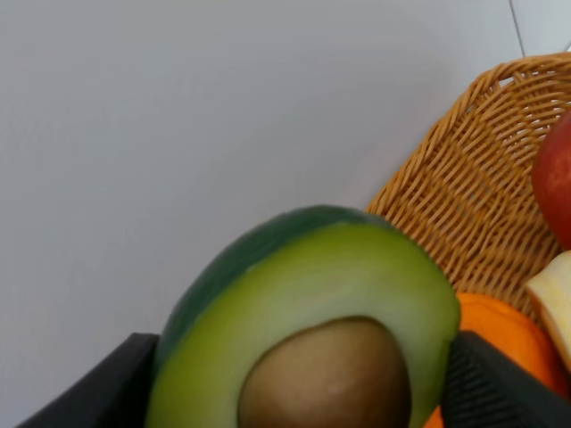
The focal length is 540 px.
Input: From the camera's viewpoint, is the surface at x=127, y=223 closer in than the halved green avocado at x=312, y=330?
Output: no
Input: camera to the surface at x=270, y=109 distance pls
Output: 260 mm
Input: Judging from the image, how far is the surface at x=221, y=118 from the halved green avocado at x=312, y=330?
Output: 173 mm
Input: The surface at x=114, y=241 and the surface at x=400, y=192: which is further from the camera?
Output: the surface at x=400, y=192
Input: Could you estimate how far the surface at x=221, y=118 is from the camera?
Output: 248 mm
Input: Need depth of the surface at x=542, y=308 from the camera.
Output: 205 mm
